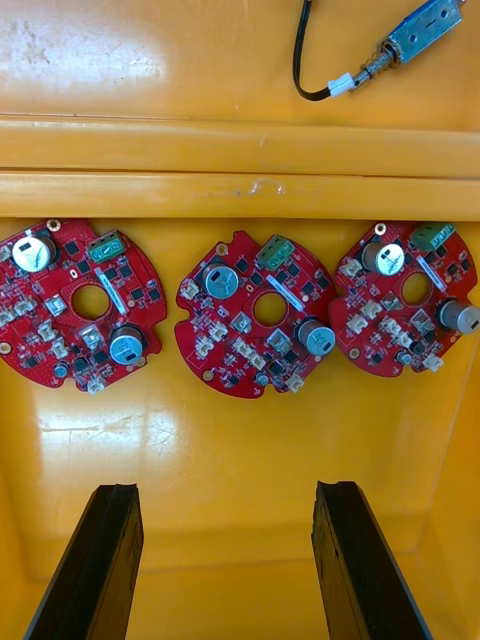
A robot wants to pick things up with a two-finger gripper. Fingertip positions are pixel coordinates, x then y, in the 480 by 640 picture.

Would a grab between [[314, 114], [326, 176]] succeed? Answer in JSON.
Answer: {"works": false, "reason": "finger_hits_object"}

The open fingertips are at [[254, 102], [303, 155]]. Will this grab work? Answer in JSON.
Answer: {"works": false, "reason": "misses"}

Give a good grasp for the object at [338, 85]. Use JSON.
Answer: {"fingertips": [[307, 64], [319, 131]]}

